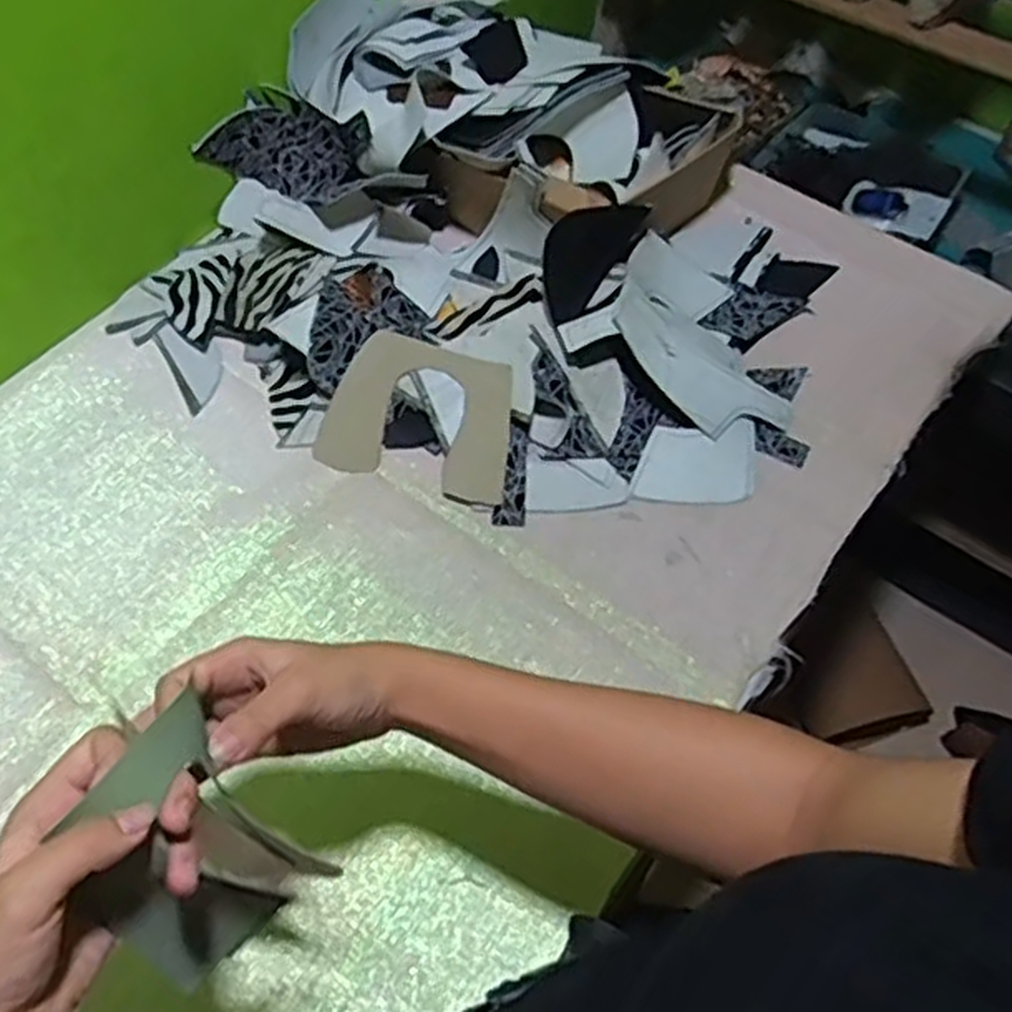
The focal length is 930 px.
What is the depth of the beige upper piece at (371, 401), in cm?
73.4
